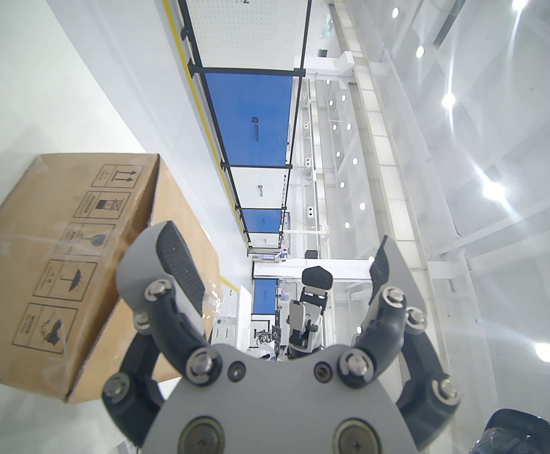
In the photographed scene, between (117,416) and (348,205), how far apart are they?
7.014m

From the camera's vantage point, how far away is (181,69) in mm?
1815

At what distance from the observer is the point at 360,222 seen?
231.23 inches

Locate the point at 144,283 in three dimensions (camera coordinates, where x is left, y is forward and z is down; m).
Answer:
(0.053, 0.079, 0.022)

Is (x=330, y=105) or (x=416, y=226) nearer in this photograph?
(x=416, y=226)

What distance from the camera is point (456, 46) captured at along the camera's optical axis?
3356 millimetres

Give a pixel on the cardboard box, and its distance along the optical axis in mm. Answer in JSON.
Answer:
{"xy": [85, 257], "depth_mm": 170}

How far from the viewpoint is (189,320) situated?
0.244 feet

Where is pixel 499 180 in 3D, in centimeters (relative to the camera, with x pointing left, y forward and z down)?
(-353.8, 306.5, -75.8)

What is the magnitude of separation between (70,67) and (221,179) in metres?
3.280

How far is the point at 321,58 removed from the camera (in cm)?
576.9

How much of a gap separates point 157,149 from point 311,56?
640.9cm

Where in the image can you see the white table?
(35, 412)

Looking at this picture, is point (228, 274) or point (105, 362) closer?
point (105, 362)

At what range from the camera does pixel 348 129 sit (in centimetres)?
648.8

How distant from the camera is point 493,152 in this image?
3099 mm

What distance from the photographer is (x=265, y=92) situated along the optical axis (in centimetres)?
222.3

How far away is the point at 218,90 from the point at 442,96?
4.434 meters

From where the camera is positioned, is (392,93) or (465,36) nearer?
(465,36)
